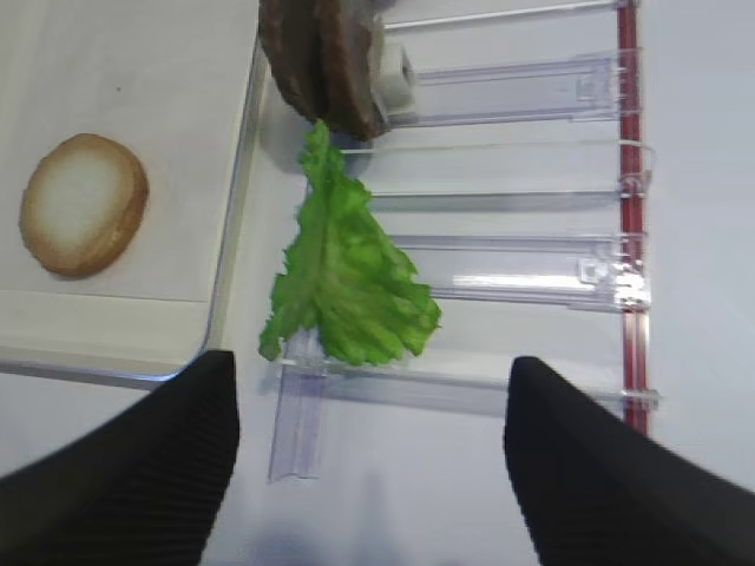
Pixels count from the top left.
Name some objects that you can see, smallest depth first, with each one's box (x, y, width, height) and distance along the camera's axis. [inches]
green lettuce leaf: [258, 121, 183, 245]; 10.5 in
round bread bun: [20, 133, 129, 145]; 15.1 in
white tray: [0, 0, 258, 380]; 16.2 in

